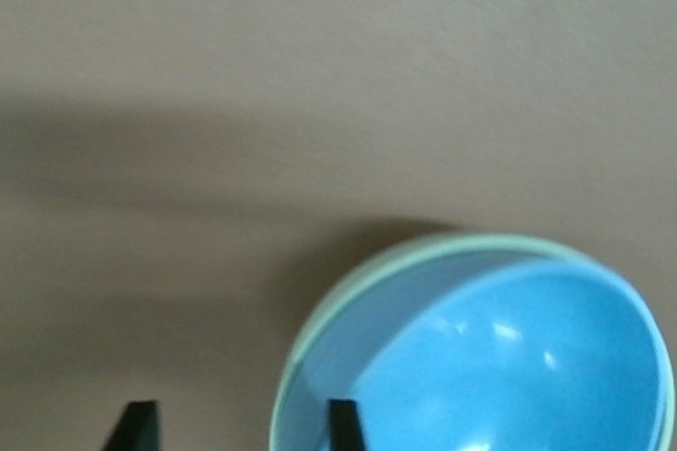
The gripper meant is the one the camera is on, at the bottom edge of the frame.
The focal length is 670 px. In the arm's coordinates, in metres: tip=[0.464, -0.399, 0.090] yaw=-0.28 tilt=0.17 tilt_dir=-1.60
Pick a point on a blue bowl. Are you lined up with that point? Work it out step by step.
Blue bowl: at (505, 365)
Spot straight below the gripper: (247, 285)
Gap right in the picture ≈ 0.094 m
Gap up in the picture ≈ -0.026 m
Picture right, in the arm's axes = (cos(yaw), sin(yaw)) = (cos(-0.28), sin(-0.28)) = (0.961, -0.276)
Picture up, in the arm's axes = (-sin(yaw), cos(yaw)) = (0.276, 0.961)
Move = gap right × picture right + gap up × picture up = 0.094 × (0.961, -0.276) + (-0.026) × (0.276, 0.961) = (0.083, -0.051) m
Goal = tip + move = (0.464, -0.399) + (0.083, -0.051) = (0.547, -0.450) m
Length of the move = √(0.083² + (-0.051)²) = 0.097 m
Lined up (within 0.02 m)? 0.097 ≥ 0.02, so no
